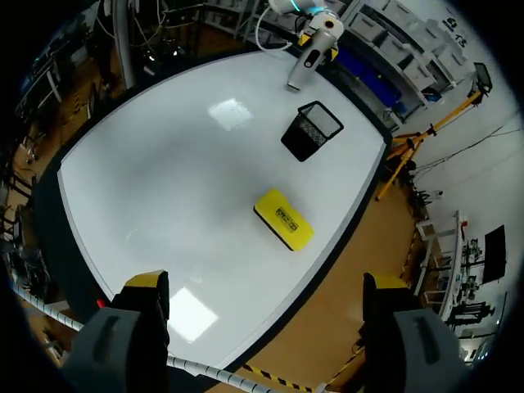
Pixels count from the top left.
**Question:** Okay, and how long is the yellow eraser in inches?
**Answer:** 4.3 inches

